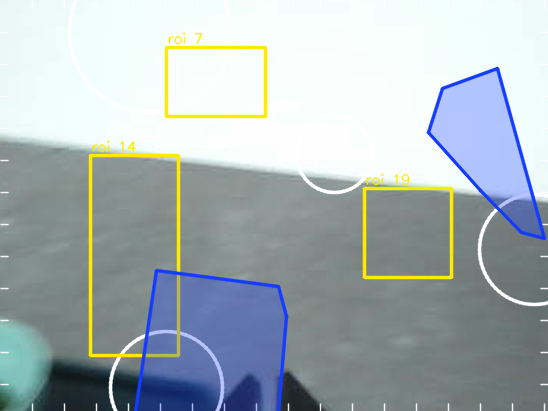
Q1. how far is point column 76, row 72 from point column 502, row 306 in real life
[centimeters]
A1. 53.0 cm.

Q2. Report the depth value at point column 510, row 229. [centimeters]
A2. 65.8 cm.

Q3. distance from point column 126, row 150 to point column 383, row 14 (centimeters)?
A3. 33.8 cm.

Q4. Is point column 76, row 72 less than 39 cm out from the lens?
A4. No.

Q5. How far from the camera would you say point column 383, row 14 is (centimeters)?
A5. 67.5 cm.

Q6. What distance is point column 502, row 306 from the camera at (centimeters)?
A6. 54.9 cm.

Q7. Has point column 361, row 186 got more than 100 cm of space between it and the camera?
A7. No.

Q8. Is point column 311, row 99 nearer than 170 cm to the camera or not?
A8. Yes.

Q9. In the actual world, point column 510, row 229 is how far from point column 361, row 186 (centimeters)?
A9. 16.1 cm.

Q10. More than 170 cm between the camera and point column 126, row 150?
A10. No.

